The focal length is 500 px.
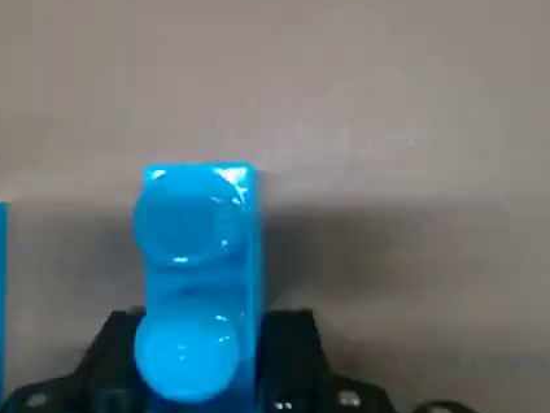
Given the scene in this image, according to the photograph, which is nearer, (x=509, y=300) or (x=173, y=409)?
(x=173, y=409)

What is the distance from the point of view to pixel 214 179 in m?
0.128

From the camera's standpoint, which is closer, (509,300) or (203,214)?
(203,214)

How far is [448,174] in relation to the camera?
6.87 inches

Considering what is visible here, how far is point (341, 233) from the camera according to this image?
17.6 centimetres

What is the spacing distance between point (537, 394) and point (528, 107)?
9.5 centimetres

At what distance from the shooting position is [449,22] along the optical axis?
174mm

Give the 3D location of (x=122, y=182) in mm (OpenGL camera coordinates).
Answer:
(-56, 9, -179)

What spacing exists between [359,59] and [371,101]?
0.016m

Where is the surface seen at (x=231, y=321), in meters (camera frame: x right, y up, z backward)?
(-0.011, -0.028, -0.123)

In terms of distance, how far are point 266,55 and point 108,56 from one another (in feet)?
0.193

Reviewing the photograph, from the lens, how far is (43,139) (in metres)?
0.181

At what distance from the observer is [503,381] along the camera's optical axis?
17.4cm

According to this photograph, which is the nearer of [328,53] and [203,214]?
[203,214]

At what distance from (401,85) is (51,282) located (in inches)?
5.68

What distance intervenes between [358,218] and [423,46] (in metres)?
0.064

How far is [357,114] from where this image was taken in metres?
0.176

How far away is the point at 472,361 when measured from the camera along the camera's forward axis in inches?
6.85

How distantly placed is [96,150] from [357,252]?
0.330ft

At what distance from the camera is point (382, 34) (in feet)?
0.575

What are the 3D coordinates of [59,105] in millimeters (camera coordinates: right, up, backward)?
(-81, 37, -180)
